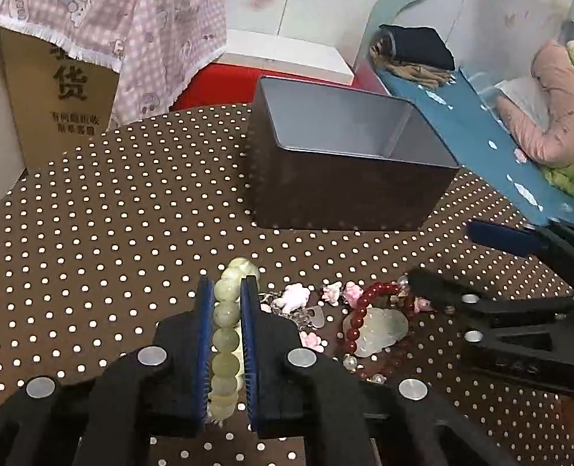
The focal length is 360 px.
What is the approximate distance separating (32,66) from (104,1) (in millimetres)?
323

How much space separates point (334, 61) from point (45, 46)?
3.492 ft

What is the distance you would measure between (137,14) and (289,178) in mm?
634

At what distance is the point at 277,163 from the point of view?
0.208 metres

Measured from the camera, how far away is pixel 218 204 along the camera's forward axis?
0.829 ft

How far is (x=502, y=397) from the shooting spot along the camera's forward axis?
0.668 ft

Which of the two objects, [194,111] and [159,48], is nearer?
[194,111]

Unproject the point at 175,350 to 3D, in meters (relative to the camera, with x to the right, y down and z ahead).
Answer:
(-0.026, 0.029, 0.081)

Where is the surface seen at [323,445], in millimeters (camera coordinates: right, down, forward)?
(8, 37, 56)

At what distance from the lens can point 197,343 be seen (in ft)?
0.279

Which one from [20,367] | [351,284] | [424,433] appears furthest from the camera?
[351,284]

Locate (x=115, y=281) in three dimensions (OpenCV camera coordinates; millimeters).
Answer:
(-98, 30, 192)

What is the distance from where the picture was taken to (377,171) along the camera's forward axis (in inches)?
8.84

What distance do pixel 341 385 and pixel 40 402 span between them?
0.206 feet

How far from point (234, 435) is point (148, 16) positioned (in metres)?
0.755

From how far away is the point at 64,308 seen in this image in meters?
0.171

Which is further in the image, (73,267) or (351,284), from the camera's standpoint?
(351,284)

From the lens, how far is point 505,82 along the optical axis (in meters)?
1.273

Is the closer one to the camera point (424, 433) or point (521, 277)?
point (424, 433)

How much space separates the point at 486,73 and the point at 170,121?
1766mm

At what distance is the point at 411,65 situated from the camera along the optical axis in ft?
4.148

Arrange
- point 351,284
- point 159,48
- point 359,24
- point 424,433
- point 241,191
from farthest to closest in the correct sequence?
point 359,24, point 159,48, point 241,191, point 351,284, point 424,433

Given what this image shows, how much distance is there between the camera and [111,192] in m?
0.232
